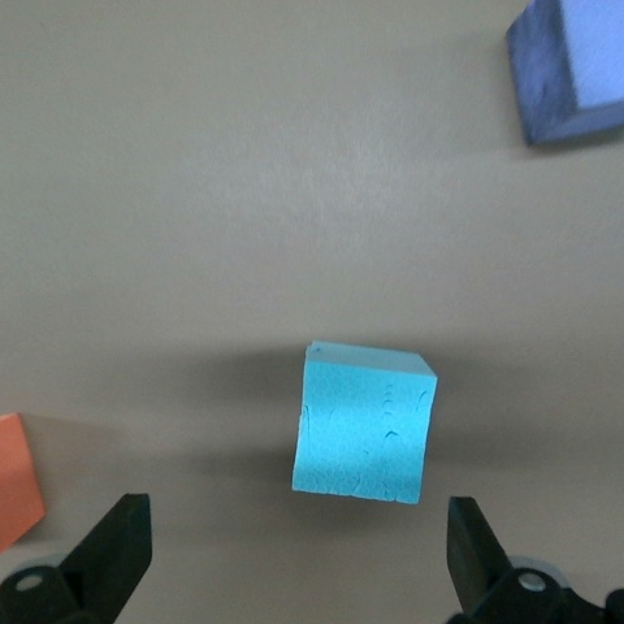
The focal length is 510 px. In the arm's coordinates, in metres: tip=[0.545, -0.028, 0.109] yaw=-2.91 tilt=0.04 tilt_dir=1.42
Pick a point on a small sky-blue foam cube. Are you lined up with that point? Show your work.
Small sky-blue foam cube: pixel (364, 421)
Where the gripper would land: (311, 442)
Gap right in the picture: about 0.024 m
Gap up in the picture: about 0.009 m
Picture right, in the arm's axes = (cos(yaw), sin(yaw)) = (cos(-2.91), sin(-2.91)) = (-0.973, -0.230)
Picture up, in the arm's axes = (-sin(yaw), cos(yaw)) = (0.230, -0.973)
Move = gap right * picture right + gap up * picture up = 0.024 * (-0.973, -0.230) + 0.009 * (0.230, -0.973) = (-0.021, -0.014) m
Target = tip + move = (0.545, -0.028) + (-0.021, -0.014) = (0.524, -0.042) m
Length of the move = sqrt((-0.021)^2 + (-0.014)^2) = 0.025 m
Lined up (within 0.02 m)? 0.025 >= 0.02, so no
